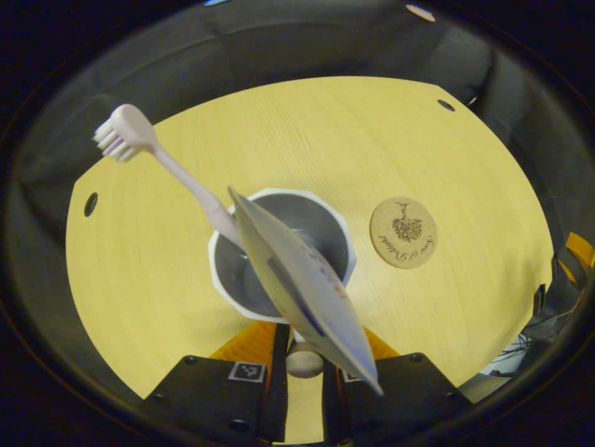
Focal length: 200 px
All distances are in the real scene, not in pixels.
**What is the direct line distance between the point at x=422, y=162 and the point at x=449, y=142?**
About 13.3 cm

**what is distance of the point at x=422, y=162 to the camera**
About 26.8 cm

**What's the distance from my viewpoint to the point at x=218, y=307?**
About 20.9 cm

